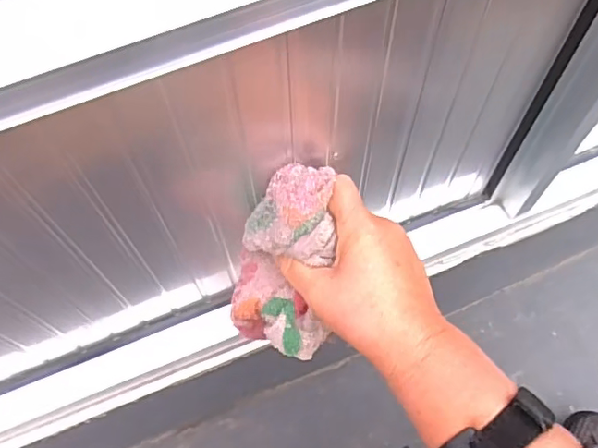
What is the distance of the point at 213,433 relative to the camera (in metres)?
0.63

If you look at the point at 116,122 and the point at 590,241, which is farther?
the point at 116,122

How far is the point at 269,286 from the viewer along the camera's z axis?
384mm

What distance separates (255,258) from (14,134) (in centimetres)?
51.4

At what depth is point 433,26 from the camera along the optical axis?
0.54m

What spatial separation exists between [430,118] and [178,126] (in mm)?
427

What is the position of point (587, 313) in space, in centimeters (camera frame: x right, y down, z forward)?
(33.9, 10.5, 68.7)

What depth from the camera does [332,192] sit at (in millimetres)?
364

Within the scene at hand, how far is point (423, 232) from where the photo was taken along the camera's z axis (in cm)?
57.5

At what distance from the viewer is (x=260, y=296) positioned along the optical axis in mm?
383

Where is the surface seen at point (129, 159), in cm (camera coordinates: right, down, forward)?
(-26.6, -10.2, 87.5)

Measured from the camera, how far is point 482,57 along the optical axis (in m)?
0.56

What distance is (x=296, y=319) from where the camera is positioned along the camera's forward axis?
1.220 feet

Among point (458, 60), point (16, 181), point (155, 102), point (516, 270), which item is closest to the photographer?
point (458, 60)

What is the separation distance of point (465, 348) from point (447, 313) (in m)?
0.36

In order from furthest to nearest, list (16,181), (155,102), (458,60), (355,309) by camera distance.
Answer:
1. (155,102)
2. (16,181)
3. (458,60)
4. (355,309)

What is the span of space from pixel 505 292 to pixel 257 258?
0.40 meters

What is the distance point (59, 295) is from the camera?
34.06 inches

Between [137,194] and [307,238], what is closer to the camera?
[307,238]

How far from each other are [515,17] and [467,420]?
0.37m

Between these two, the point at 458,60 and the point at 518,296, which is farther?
the point at 518,296

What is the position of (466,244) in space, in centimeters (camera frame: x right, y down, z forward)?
(16.4, 2.0, 56.5)
